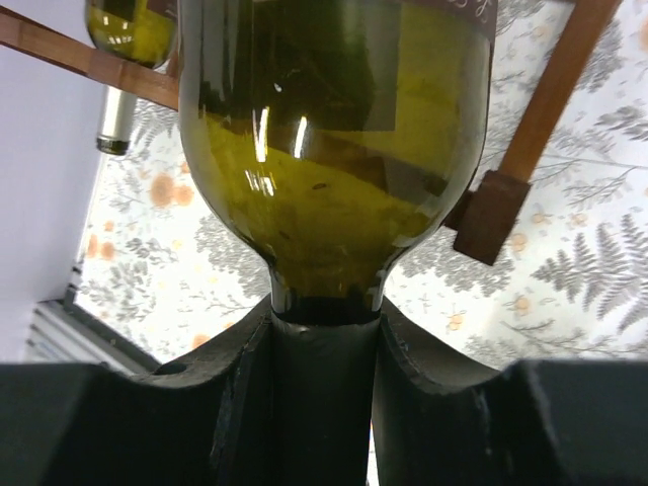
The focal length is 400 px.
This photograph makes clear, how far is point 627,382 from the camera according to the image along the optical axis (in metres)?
0.032

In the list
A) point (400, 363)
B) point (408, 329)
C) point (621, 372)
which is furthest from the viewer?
point (408, 329)

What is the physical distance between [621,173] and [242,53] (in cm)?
36.6

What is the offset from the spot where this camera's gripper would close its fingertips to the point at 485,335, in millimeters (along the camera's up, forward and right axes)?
(-66, 230, 153)

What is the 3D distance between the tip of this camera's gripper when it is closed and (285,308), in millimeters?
41

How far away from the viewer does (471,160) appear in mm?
101

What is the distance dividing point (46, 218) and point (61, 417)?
0.734 meters

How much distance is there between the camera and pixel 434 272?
0.398 meters

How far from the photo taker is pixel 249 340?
9.4cm

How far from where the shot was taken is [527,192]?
0.404ft

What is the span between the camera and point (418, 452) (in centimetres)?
6.5

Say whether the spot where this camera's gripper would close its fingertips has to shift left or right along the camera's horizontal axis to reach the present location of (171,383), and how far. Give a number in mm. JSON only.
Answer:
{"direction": "left", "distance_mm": 22}

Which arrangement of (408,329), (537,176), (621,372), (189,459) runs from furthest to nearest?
(537,176) → (408,329) → (189,459) → (621,372)

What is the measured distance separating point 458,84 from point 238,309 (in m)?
0.446

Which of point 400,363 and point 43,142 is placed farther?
point 43,142

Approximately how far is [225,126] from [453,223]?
0.083 metres

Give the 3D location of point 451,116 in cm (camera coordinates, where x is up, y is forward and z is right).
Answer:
(3.0, 9.1, 2.8)

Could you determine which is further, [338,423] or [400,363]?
[338,423]

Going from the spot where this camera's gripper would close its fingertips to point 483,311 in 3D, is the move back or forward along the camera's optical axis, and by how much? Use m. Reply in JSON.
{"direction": "forward", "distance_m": 0.231}

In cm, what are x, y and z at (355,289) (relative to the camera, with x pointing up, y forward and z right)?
(-1.1, 10.5, 0.7)

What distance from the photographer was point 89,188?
66.2cm

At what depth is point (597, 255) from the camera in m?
0.341

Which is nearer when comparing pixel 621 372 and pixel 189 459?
pixel 621 372

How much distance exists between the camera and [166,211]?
542mm

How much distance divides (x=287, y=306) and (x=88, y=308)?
627mm

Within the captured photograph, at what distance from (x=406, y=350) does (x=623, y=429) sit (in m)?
0.057

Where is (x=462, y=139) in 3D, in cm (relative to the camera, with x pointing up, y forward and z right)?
(2.6, 9.5, 3.2)
